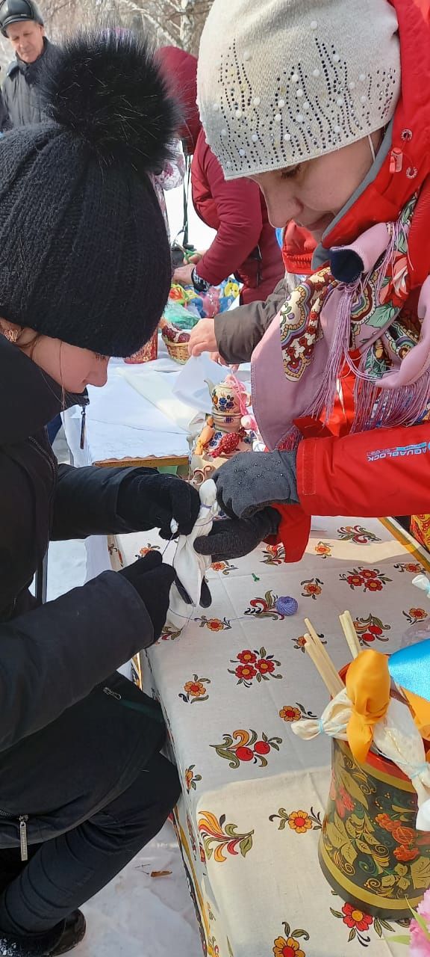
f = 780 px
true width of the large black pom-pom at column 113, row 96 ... 11 centimeters
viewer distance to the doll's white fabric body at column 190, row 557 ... 96 centimeters
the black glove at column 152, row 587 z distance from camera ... 93 centimeters
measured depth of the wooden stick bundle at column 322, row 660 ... 65 centimeters
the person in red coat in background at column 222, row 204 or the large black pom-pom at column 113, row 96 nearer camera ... the large black pom-pom
